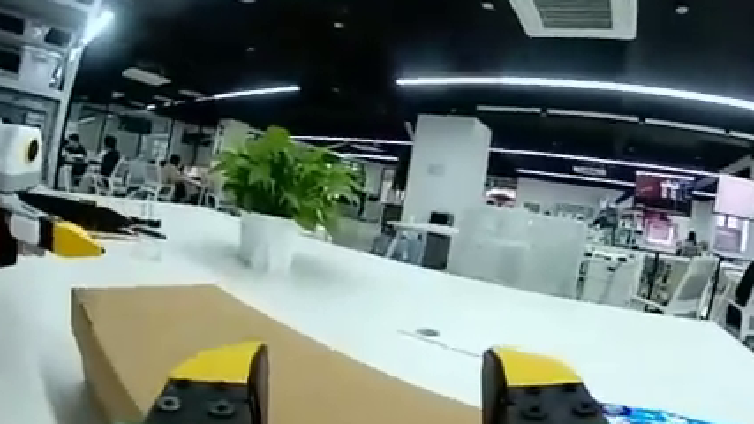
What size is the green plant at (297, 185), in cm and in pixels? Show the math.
Actual size ≈ 30.2 cm
Edge pixels: (227, 152), (337, 204)
Apparent size = √((337 − 227)² + (204 − 152)²) = 122 px
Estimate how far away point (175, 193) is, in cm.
485.2
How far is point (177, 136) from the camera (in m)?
5.178
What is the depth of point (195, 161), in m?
5.201
